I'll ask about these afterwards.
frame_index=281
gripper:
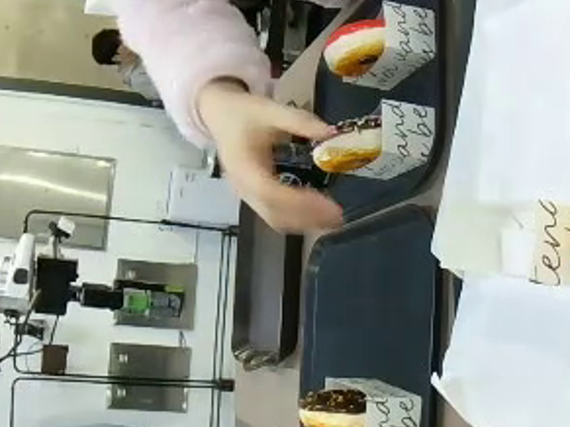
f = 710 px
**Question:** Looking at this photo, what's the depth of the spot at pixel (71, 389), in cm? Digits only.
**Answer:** 311.9

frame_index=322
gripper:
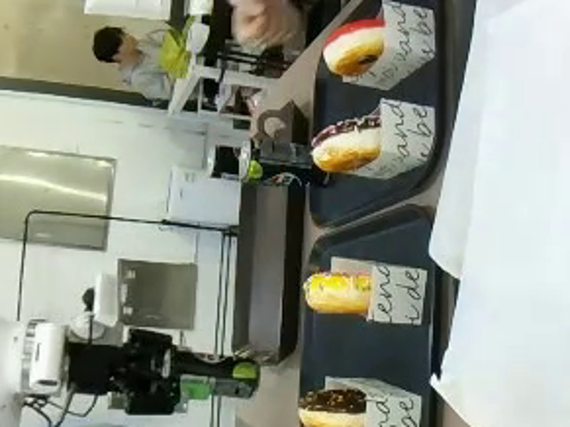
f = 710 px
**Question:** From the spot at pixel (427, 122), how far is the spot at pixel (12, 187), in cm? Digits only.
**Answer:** 314.9

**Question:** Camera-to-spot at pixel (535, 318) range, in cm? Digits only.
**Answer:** 43.8

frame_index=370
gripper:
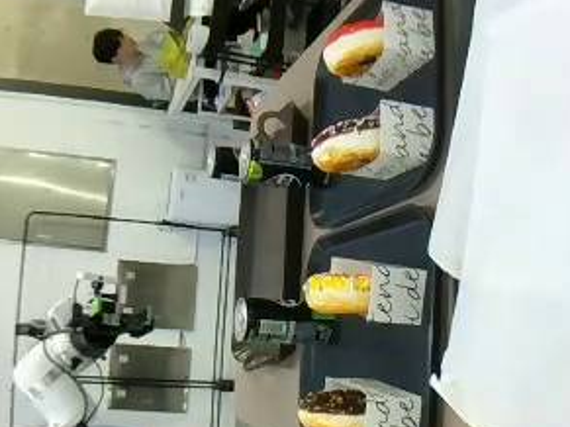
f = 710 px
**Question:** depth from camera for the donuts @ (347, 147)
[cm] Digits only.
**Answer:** 67.2

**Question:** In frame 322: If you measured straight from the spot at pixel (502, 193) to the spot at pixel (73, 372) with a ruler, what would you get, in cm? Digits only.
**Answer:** 50.2

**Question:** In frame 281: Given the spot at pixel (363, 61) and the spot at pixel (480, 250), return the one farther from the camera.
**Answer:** spot at pixel (363, 61)

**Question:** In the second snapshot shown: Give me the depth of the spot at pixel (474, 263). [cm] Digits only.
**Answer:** 49.8

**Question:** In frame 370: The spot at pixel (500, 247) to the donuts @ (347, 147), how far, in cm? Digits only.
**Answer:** 23.2

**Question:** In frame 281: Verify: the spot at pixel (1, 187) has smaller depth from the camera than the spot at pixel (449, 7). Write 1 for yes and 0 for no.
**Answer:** 0

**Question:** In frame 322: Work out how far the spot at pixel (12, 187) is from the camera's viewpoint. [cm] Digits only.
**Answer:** 341.0

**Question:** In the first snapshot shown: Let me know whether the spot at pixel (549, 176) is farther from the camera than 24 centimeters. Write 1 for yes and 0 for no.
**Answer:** 1

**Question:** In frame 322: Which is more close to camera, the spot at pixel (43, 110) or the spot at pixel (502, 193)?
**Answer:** spot at pixel (502, 193)

